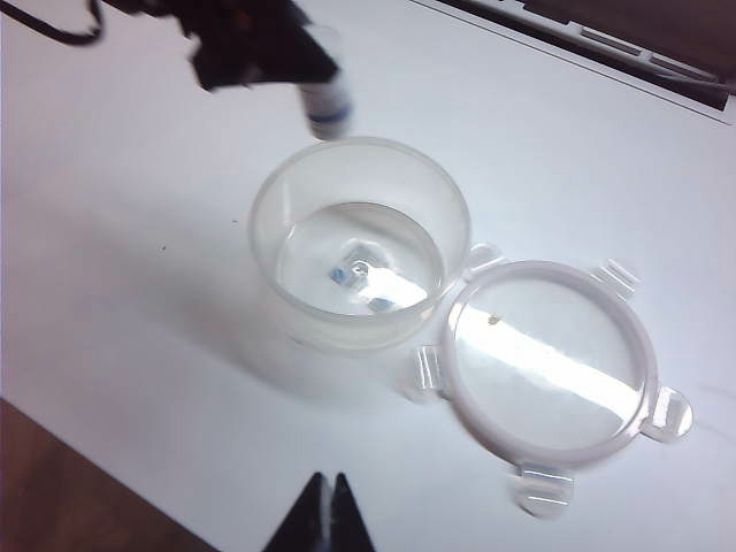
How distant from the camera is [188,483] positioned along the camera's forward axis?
351mm

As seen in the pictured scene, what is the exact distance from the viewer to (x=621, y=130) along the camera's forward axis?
0.511 meters

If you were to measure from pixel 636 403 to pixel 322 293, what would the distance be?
0.247 metres

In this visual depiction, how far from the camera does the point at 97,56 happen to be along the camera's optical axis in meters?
0.541

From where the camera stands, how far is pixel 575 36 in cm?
57.2

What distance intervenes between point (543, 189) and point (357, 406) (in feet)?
0.847

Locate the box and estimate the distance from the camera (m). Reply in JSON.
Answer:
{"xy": [359, 242], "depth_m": 0.443}

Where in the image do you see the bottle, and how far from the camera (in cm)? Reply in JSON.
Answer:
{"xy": [328, 109], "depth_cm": 31.0}

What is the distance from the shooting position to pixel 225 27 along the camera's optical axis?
232 mm

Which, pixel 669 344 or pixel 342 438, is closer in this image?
pixel 342 438

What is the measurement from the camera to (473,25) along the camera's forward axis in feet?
1.899

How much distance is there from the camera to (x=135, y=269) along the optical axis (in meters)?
0.426

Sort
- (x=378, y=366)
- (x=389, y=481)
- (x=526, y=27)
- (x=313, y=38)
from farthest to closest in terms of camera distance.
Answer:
1. (x=526, y=27)
2. (x=378, y=366)
3. (x=389, y=481)
4. (x=313, y=38)

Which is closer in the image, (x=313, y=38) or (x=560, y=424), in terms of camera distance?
(x=313, y=38)

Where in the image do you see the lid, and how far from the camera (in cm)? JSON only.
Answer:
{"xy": [551, 360], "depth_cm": 39.5}

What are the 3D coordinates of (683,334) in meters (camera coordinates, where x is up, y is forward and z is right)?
(-0.047, 0.411, 0.242)

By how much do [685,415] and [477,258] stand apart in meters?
0.190

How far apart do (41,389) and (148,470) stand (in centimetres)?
10.4

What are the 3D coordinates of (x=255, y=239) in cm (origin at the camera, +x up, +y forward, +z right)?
(2.4, 36.5, -8.3)

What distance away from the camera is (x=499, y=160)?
490 mm
